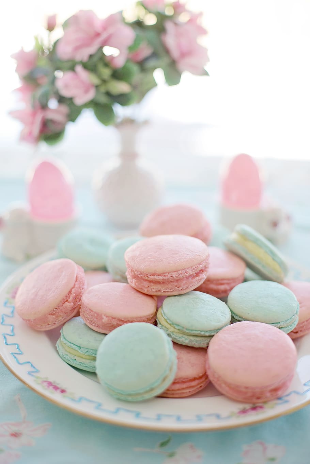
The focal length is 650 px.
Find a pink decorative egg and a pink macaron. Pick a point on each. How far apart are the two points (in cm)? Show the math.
Pink decorative egg: at (50, 192), depth ≈ 56.1 cm
Pink macaron: at (251, 362), depth ≈ 36.9 cm
Gap in the image plane ≈ 18.0 cm
Depth gap = 56.1 − 36.9 = 19.2 cm
Total distance = √(gap in the image plane² + depth gap²) = √(18.0² + 19.2²) = 26.3 cm
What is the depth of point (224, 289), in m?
0.440
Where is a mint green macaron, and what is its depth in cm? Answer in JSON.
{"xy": [136, 362], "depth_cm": 36.7}
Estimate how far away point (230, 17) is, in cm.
69.0
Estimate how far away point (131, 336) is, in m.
0.378
